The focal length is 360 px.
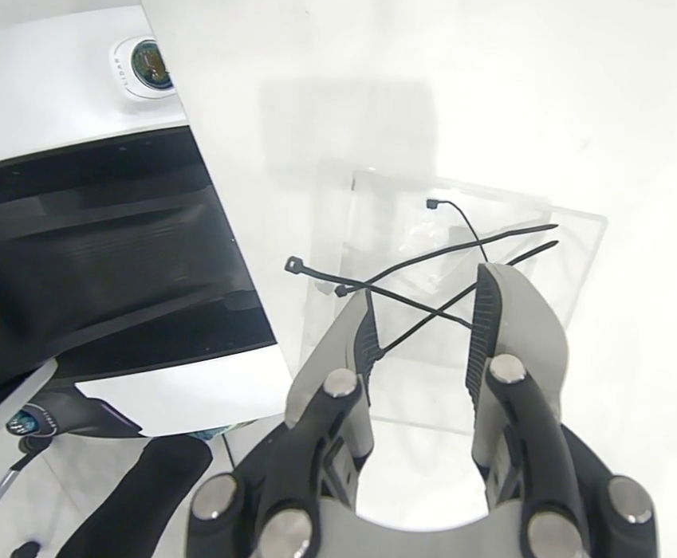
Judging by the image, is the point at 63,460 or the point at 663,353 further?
the point at 63,460

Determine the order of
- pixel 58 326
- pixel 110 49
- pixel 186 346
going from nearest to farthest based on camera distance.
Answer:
pixel 110 49
pixel 58 326
pixel 186 346

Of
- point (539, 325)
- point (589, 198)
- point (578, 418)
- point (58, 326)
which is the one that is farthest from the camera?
point (58, 326)

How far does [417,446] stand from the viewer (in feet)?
0.619

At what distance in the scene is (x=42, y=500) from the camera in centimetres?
131.6

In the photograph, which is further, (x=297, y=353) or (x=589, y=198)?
(x=297, y=353)

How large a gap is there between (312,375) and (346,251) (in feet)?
0.259

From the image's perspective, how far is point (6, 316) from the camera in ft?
1.664

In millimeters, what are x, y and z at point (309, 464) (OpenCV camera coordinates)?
(-5, 36, 72)

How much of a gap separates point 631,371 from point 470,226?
11.3 cm

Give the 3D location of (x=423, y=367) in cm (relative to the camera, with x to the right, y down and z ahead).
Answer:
(4.4, 4.5, 17.3)

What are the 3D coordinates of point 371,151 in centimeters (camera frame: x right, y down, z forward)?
(1.5, -5.2, 14.8)

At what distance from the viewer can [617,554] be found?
49mm

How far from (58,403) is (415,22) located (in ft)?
2.425

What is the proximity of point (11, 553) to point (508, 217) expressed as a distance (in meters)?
1.903

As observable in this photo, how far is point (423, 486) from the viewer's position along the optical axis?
19.6 cm

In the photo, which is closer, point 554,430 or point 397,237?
point 554,430

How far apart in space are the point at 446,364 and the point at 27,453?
1377mm

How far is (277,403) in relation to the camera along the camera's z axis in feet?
2.011

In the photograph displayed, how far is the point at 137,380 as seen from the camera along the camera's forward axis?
619 millimetres

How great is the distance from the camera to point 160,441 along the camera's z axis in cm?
88.8

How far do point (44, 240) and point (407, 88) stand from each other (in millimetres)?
542

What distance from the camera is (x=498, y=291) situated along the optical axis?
9.8 centimetres
